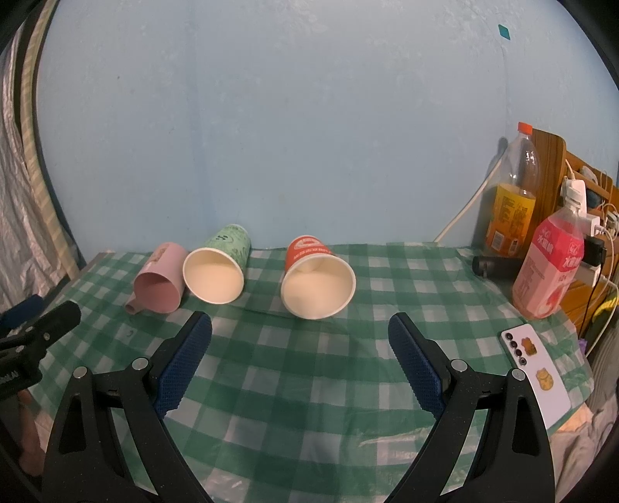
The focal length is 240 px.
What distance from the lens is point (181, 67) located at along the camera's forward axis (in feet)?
0.895

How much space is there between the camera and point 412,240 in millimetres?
413

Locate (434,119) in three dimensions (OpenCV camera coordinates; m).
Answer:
(0.215, -0.213, 0.297)

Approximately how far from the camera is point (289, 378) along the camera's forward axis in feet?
0.716

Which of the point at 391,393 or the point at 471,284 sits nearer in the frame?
the point at 391,393

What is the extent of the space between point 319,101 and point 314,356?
34.2 centimetres

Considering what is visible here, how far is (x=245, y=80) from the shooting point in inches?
11.44

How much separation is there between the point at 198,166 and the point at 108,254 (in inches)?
13.60

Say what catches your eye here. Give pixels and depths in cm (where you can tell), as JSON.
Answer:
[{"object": "green cup", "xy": [219, 269], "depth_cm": 35.0}, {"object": "orange cup", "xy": [315, 281], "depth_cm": 30.2}, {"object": "phone", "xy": [536, 372]}]

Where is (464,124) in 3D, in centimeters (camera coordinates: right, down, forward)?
(27.8, -21.5, 29.1)

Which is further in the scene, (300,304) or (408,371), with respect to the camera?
(300,304)

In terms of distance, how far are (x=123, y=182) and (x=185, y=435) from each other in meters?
0.467

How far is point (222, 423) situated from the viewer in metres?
0.172

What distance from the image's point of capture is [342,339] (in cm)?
25.8

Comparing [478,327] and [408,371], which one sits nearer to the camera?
[408,371]

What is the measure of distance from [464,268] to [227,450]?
42.5 centimetres

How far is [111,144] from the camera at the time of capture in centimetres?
33.7

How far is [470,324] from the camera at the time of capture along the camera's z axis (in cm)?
24.7
